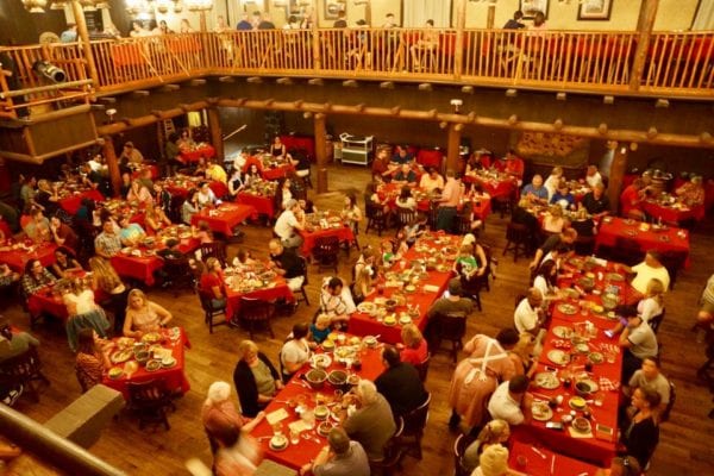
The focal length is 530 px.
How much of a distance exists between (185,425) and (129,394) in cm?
92

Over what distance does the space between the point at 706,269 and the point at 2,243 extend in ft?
47.0

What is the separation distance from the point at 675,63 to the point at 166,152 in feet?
48.9

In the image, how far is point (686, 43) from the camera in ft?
36.0

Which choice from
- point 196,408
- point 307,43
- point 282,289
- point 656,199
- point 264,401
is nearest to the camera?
point 264,401

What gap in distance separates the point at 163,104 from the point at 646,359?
45.2 ft

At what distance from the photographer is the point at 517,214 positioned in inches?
427

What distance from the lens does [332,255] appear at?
10.6 meters

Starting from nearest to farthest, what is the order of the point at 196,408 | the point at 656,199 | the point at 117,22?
the point at 196,408
the point at 656,199
the point at 117,22

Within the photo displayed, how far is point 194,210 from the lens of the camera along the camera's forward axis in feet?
39.0

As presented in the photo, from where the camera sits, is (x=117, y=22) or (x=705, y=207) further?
(x=117, y=22)

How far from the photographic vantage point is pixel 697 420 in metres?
7.12

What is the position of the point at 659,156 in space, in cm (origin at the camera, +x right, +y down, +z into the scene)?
(890, -239, 1545)

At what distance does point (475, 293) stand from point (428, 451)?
3.39 meters

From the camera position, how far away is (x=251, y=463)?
4.67 m

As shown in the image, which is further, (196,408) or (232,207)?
(232,207)

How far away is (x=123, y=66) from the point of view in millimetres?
13180

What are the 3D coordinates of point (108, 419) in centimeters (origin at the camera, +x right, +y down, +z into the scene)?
(-82, 60, 174)

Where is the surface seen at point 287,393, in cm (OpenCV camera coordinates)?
(-82, 183, 620)

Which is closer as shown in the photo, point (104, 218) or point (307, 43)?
point (104, 218)

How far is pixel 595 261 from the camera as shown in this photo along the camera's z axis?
896cm

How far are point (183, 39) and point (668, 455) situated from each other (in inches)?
574

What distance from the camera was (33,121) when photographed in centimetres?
975
